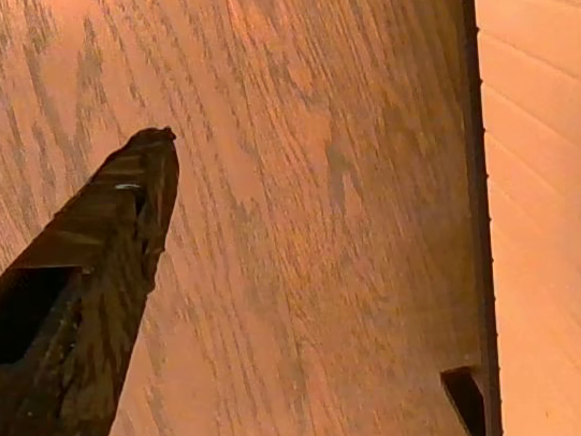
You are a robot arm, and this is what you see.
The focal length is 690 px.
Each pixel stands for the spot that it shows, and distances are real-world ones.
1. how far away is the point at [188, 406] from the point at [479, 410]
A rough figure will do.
~188 mm
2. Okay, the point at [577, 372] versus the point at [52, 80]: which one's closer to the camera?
the point at [577, 372]
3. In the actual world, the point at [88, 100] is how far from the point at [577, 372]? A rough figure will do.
~270 mm
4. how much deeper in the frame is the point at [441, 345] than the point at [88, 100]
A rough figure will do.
~98 mm
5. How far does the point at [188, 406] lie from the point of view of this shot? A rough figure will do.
~459 mm
